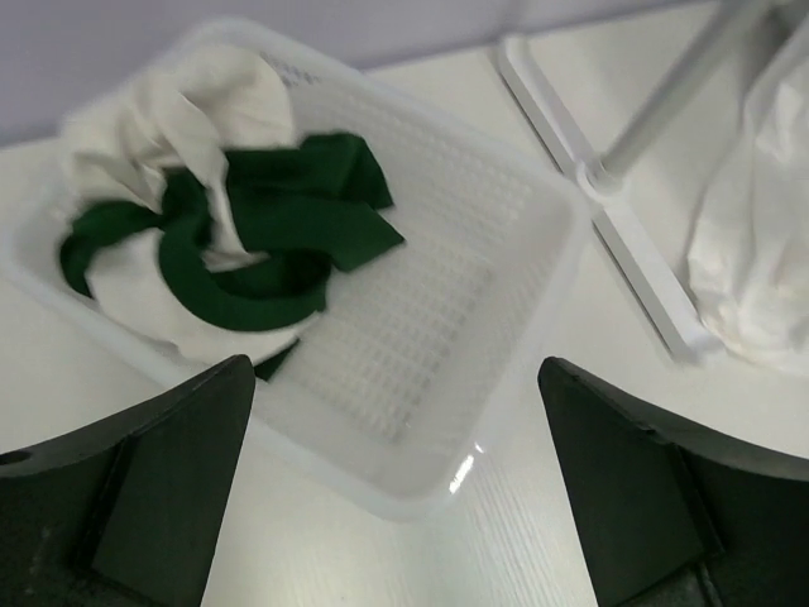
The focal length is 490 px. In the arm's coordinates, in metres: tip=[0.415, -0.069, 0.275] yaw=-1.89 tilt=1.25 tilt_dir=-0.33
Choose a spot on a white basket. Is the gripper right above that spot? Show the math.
White basket: at (397, 388)
Where the gripper would land: (389, 453)
Error right in the picture ≈ 0.005 m
Error up in the picture ≈ 0.051 m
Picture right, in the arm's axes = (cos(yaw), sin(yaw)) = (cos(-1.89), sin(-1.89)) = (-0.314, -0.949)
Picture up, in the arm's axes = (-sin(yaw), cos(yaw)) = (0.949, -0.314)
Move = error right * picture right + error up * picture up = 0.005 * (-0.314, -0.949) + 0.051 * (0.949, -0.314) = (0.047, -0.021) m
New position = tip + move = (0.415, -0.069) + (0.047, -0.021) = (0.462, -0.090) m
Length of the move = sqrt(0.047^2 + (-0.021)^2) = 0.051 m
Lined up (within 0.02 m)? 0.051 >= 0.02, so no
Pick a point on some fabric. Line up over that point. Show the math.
Fabric: at (305, 202)
Where the gripper would land: (389, 453)
Error right in the picture ≈ -0.065 m
Error up in the picture ≈ 0.166 m
Picture right, in the arm's axes = (cos(yaw), sin(yaw)) = (cos(-1.89), sin(-1.89)) = (-0.314, -0.949)
Picture up, in the arm's axes = (-sin(yaw), cos(yaw)) = (0.949, -0.314)
Move = error right * picture right + error up * picture up = -0.065 * (-0.314, -0.949) + 0.166 * (0.949, -0.314) = (0.178, 0.010) m
New position = tip + move = (0.415, -0.069) + (0.178, 0.010) = (0.593, -0.059) m
Length of the move = sqrt(0.178^2 + 0.010^2) = 0.178 m
Lined up before moving (within 0.02 m)? 0.178 >= 0.02, so no
